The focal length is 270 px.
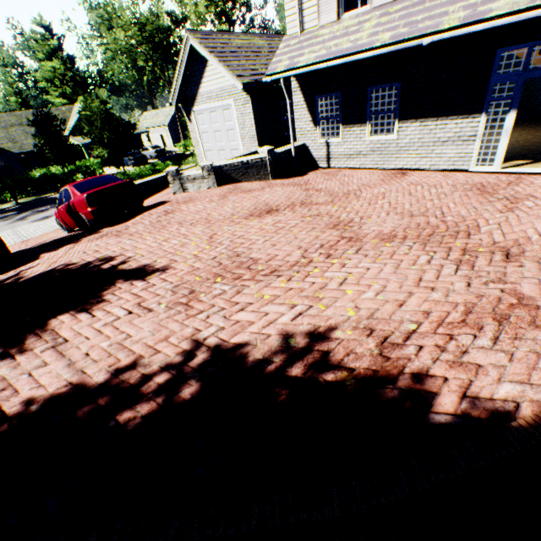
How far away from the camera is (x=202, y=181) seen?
396 inches

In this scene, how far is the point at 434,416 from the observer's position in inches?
93.4

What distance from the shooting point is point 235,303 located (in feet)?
13.2

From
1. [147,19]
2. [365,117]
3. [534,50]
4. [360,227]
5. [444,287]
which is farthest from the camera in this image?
[147,19]

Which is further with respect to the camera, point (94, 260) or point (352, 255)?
point (94, 260)

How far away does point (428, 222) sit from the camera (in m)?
5.74

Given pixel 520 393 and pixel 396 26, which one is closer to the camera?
pixel 520 393

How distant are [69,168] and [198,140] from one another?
19677 mm

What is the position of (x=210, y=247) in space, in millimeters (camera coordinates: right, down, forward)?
(-1300, -500, 5816)

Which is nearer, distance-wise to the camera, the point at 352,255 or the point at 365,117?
the point at 352,255

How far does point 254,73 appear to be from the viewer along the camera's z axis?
12.0 metres

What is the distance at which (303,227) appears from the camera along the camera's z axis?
6133 mm

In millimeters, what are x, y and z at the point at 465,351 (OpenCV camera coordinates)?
(2089, 866, 2900)

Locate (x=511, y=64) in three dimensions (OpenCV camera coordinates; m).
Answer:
(11.77, -10.04, 13.20)

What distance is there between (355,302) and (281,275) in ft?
4.30

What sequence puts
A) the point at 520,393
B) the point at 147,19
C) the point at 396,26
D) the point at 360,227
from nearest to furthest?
1. the point at 520,393
2. the point at 360,227
3. the point at 396,26
4. the point at 147,19

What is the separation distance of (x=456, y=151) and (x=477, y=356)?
785 cm

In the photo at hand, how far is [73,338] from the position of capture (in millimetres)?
3920

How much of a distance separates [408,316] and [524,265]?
7.47ft

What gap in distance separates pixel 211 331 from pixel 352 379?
1.83m

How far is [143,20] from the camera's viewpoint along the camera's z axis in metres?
26.7

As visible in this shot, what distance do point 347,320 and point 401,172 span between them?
8012 mm

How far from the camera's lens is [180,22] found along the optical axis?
90.6ft
